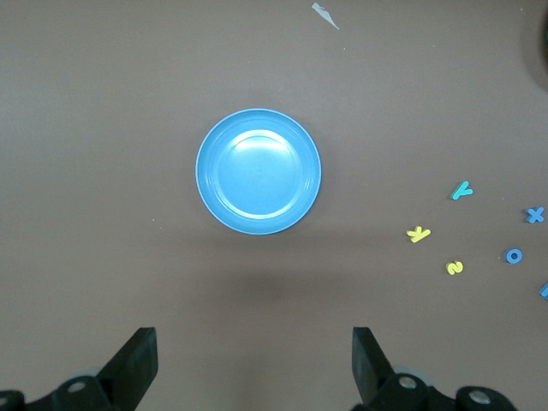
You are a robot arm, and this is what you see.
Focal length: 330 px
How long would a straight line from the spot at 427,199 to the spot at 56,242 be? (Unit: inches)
25.0 in
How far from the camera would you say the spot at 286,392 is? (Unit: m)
0.599 m
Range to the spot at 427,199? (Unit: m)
0.542 m
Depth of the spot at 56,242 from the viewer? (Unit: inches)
22.5 in
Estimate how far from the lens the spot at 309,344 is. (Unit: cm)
58.4 cm
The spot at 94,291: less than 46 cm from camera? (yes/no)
no
